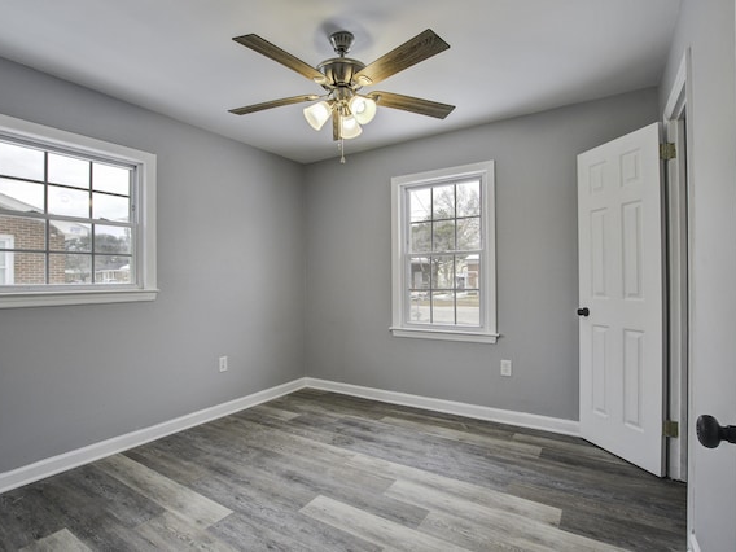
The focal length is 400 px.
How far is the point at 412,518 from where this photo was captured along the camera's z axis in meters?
2.07

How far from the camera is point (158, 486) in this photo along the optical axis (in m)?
2.37

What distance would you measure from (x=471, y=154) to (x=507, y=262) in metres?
1.02

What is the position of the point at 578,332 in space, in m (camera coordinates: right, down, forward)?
(1.62, 0.43, 3.13)

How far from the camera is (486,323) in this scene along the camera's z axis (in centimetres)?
355

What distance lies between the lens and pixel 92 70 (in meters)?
2.49

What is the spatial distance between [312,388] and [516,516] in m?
2.80

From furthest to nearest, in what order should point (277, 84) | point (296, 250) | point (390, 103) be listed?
1. point (296, 250)
2. point (277, 84)
3. point (390, 103)

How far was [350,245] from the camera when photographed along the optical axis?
14.1 feet

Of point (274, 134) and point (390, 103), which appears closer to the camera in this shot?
point (390, 103)

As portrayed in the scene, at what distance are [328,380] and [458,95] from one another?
3.10 meters

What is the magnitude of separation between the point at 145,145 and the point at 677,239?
3.71 m

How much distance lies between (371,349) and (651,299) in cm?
245

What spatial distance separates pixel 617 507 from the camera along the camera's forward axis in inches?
85.7

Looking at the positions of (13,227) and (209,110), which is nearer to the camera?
(13,227)

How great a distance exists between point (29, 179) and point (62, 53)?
2.65ft

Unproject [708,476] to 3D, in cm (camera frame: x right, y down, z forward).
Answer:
(132, 78, 160)

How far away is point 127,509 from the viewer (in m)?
2.13

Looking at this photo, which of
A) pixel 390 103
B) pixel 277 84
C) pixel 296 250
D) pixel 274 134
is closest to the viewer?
pixel 390 103

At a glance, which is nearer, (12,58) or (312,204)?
(12,58)

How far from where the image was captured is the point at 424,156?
3.85 m

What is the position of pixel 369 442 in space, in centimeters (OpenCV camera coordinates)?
(1, 126, 303)

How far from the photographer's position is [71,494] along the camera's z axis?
2.27m
